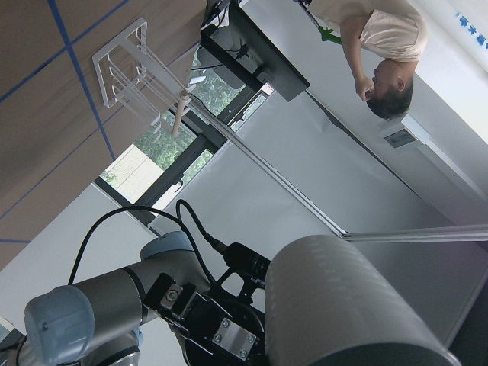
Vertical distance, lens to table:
0.316 meters.
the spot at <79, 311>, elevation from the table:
0.305 meters.
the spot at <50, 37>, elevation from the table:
0.000 meters.
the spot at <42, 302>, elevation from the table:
0.269 meters.
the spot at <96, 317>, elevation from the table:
0.323 meters.
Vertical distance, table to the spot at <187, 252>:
0.359 meters.
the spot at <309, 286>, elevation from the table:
0.379 meters.
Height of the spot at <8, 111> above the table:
0.000 meters.
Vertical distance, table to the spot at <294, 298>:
0.377 meters.
